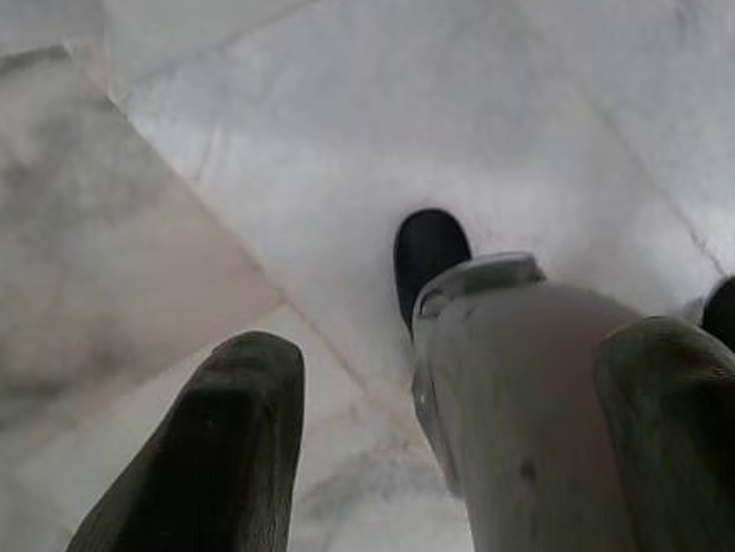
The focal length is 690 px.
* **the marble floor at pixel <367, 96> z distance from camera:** 0.608 meters
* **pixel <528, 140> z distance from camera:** 0.606 meters
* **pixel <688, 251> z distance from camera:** 0.611 meters
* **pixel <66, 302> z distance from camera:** 0.636 meters
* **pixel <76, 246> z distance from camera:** 0.631 meters
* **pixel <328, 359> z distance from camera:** 0.629 meters
